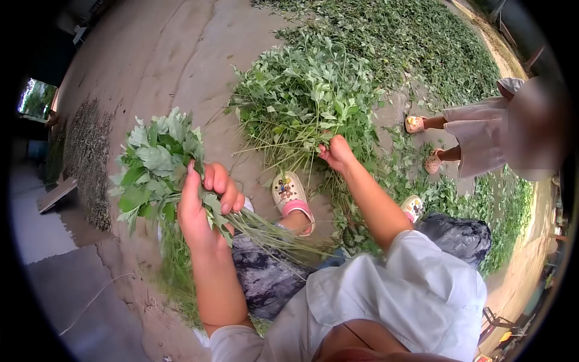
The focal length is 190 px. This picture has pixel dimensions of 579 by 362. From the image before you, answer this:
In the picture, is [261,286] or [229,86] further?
[229,86]

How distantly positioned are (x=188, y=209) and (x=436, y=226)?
575 mm

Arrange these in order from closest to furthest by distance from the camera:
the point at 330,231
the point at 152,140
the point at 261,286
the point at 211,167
the point at 152,140, the point at 211,167, the point at 261,286, the point at 330,231

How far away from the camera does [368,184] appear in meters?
0.382

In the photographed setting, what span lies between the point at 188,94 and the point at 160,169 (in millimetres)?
824

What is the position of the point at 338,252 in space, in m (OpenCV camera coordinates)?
(0.184, 0.306, 0.684)

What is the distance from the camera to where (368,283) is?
21.8 centimetres

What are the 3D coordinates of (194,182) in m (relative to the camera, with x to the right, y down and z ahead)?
(-0.097, 0.006, 0.162)

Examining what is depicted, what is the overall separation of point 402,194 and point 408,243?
557mm

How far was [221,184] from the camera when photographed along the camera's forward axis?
18.1 cm

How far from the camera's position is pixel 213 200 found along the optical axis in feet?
0.550

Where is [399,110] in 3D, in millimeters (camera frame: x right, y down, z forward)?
(487, -302, 706)

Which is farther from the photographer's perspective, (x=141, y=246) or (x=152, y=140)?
(x=141, y=246)

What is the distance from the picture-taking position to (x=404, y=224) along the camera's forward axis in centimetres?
32.0

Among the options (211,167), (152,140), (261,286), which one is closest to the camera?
(152,140)

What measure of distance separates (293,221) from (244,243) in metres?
0.288

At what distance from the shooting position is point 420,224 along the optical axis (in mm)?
486

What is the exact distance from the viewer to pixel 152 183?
0.461ft

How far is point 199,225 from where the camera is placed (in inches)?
6.45

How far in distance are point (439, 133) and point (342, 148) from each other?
2.203 feet

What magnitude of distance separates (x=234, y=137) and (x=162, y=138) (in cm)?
60.0

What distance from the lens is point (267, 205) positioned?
734 mm

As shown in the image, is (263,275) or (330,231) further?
(330,231)
